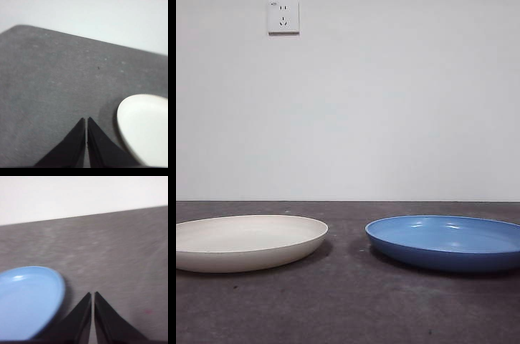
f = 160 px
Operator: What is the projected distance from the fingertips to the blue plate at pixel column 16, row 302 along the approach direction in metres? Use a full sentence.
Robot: Depth-wise, along the approach, the blue plate at pixel column 16, row 302 lies in front of the fingers by 0.145 m.
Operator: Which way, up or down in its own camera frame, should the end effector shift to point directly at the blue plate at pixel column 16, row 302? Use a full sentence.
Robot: In the wrist camera frame, the gripper points at the blue plate at pixel column 16, row 302 by going down.
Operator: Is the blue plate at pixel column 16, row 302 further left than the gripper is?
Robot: Yep
